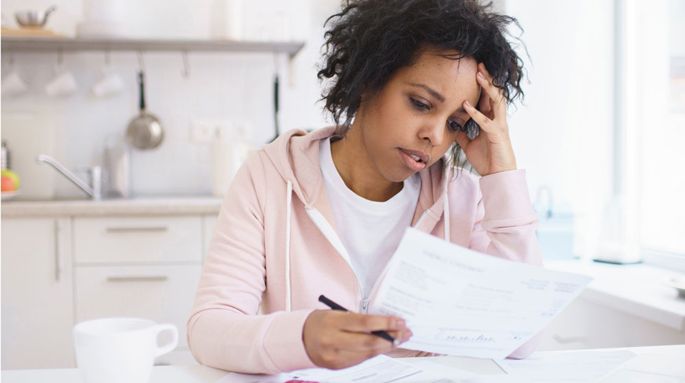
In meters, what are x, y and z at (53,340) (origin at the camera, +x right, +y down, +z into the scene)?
(-1.09, 0.56, 2.03)

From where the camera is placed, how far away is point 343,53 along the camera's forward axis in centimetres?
106

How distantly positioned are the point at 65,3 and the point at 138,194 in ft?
3.15

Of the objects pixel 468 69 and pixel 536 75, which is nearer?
pixel 468 69

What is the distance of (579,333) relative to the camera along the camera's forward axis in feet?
5.16

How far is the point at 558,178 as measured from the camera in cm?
212

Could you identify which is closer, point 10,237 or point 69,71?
point 10,237

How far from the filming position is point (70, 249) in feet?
6.63

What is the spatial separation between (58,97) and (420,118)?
7.21 feet

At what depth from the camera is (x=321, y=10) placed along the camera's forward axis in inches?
106

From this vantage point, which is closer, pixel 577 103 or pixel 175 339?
pixel 175 339

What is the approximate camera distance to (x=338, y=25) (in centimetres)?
106

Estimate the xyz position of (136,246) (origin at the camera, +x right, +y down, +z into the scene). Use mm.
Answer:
(-782, 207, 2041)

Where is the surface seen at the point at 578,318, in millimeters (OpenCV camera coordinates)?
(686, 369, 1566)

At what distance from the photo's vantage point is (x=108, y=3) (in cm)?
236

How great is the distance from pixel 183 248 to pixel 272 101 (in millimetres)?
926

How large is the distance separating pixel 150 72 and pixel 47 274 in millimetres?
1048

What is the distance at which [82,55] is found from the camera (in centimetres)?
253

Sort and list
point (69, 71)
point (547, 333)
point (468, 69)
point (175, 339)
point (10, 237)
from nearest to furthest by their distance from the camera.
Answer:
1. point (175, 339)
2. point (468, 69)
3. point (547, 333)
4. point (10, 237)
5. point (69, 71)

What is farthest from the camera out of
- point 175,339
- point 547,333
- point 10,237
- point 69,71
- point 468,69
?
point 69,71

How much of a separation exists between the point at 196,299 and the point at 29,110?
2146 mm

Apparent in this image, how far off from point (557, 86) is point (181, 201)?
155 centimetres

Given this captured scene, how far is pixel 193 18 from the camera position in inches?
102
